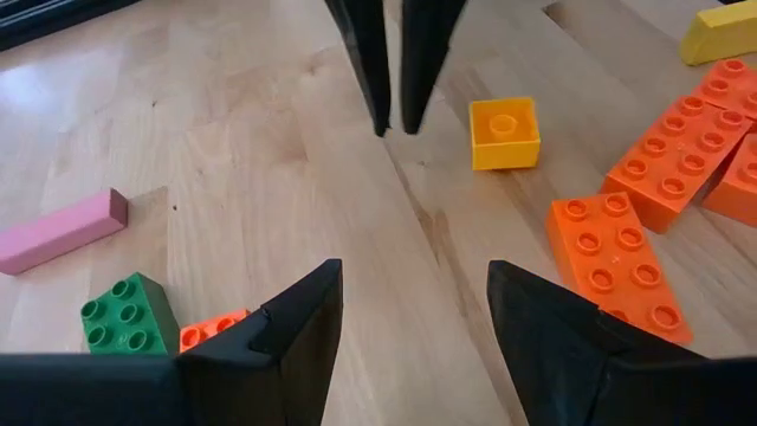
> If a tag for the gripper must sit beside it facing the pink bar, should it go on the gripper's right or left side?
left
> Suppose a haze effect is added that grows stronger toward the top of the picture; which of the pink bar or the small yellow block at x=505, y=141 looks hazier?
the small yellow block
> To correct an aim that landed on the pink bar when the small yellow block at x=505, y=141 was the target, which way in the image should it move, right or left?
right
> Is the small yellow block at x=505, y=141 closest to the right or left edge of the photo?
right
